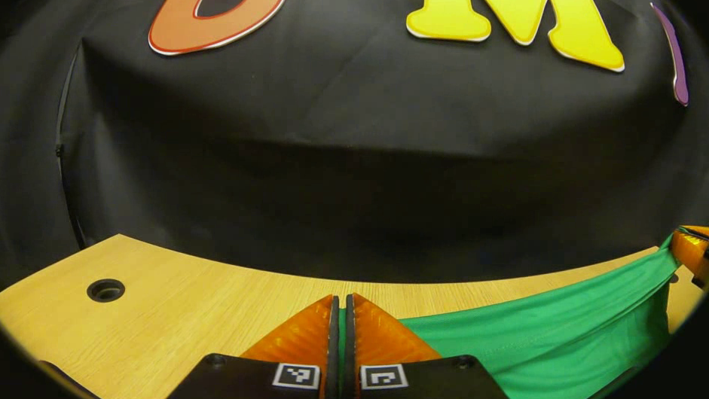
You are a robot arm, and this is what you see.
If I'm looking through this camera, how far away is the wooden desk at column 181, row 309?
roughly 186 mm
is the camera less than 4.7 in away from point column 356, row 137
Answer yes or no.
no
